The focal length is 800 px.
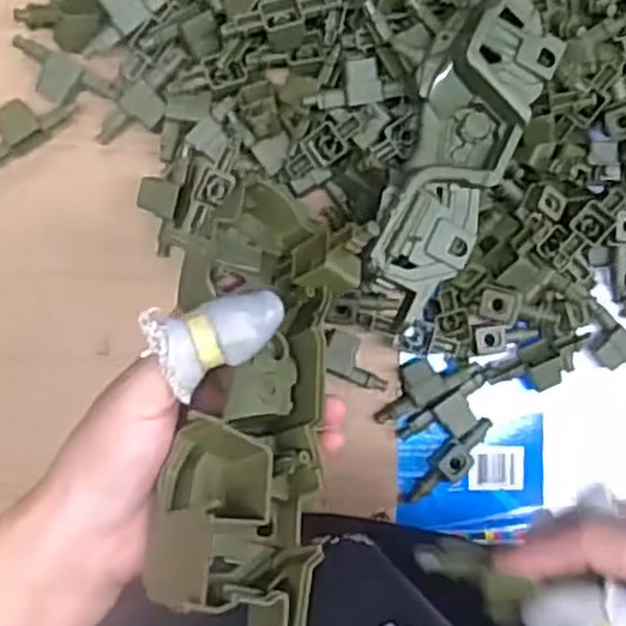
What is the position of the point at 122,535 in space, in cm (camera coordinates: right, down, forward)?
(-6.7, 7.9, 29.4)

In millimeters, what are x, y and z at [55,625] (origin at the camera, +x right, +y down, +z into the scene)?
(-89, 108, 289)

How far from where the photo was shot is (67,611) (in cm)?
29.0

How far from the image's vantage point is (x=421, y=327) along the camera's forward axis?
486 mm

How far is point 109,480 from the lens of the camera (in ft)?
0.941

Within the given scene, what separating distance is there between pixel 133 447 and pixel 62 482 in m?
0.026

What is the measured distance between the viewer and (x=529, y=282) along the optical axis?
0.477 meters

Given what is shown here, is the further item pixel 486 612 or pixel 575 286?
pixel 575 286

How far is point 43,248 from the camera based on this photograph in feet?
1.626

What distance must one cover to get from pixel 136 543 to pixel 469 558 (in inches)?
4.78

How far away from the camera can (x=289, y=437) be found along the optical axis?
0.324 m

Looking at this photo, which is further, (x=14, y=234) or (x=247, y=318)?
(x=14, y=234)

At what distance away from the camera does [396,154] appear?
1.494 ft

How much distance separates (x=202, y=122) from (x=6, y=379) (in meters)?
0.194

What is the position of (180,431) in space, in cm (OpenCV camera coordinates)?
(-4.8, 4.3, 30.1)

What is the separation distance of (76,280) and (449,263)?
229 mm

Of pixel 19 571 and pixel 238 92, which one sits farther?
pixel 238 92

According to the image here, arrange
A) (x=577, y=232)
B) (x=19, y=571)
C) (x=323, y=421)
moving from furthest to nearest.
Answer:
(x=577, y=232) > (x=323, y=421) > (x=19, y=571)

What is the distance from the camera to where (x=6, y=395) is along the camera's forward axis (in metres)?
0.496

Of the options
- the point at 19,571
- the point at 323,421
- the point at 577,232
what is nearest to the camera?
the point at 19,571

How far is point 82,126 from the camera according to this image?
19.47 inches

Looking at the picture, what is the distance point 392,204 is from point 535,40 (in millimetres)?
123

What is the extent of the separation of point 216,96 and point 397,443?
0.236 m
